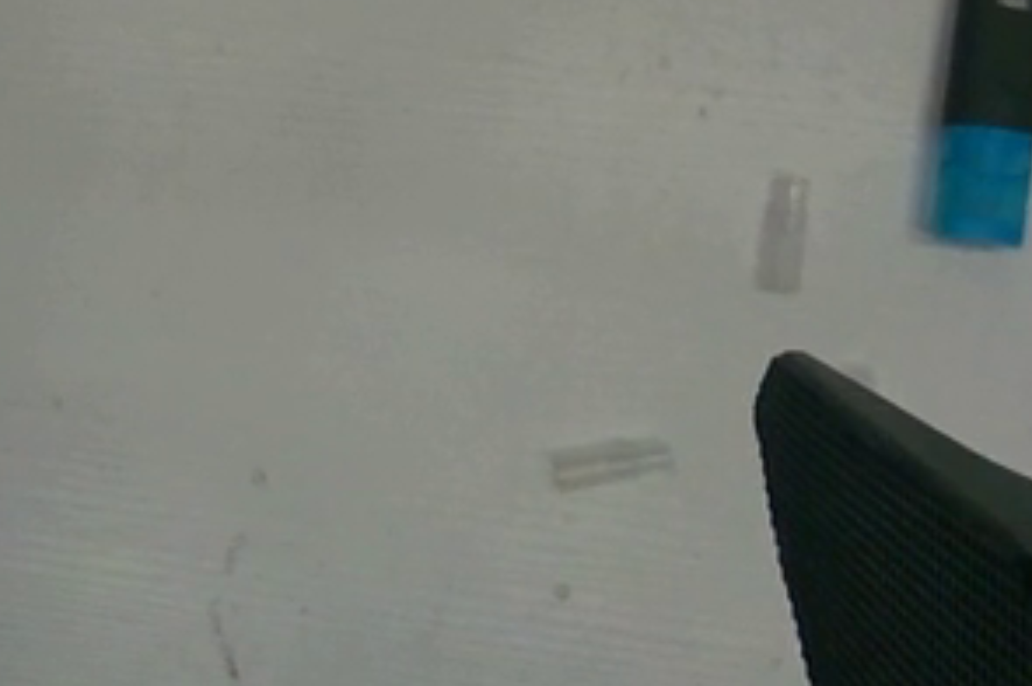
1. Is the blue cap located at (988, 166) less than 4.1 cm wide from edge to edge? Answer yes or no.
Yes.
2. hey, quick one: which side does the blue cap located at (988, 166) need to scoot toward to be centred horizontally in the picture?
Left.
